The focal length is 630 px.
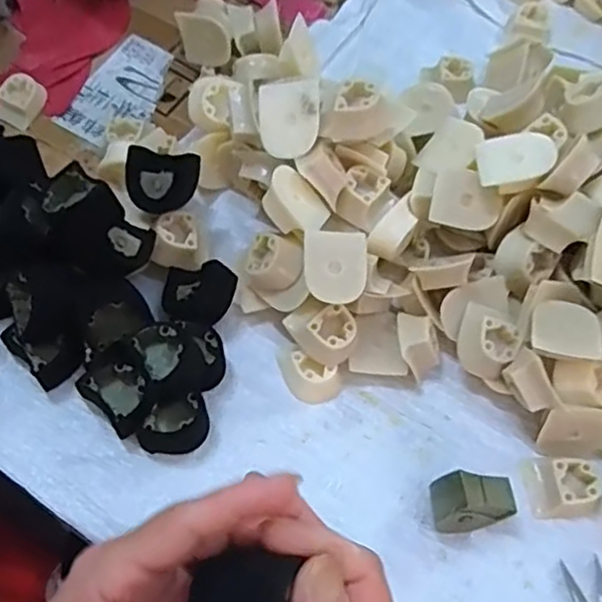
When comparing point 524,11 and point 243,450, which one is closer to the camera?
point 243,450

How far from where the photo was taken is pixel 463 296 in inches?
18.48

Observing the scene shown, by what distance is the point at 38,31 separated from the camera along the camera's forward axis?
59.8cm

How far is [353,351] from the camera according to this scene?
46.0 centimetres

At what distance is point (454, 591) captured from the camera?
0.396 metres

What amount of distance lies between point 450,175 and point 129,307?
0.816 feet

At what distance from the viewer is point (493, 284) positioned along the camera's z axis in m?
0.475

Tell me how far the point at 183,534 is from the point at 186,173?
30.4 cm

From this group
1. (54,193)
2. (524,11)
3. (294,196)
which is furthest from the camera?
(524,11)

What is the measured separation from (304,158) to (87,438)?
244 millimetres

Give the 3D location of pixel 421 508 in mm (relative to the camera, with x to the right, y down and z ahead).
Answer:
(80, 142, 423)

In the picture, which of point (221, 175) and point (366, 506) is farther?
point (221, 175)

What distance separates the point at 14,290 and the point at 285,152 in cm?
21.1

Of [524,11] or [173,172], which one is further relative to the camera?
[524,11]

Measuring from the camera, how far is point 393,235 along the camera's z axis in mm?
476

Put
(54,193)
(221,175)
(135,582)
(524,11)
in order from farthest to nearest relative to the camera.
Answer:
(524,11) > (221,175) > (54,193) > (135,582)

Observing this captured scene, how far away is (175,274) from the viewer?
1.533ft

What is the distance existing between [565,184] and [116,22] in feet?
1.385

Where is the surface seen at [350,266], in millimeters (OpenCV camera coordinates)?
(30, -20, 434)

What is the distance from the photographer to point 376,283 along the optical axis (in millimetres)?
453

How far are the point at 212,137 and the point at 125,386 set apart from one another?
0.209m

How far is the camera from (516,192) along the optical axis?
478 mm

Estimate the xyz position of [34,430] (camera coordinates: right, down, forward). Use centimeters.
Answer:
(-18.6, 9.0, 41.2)
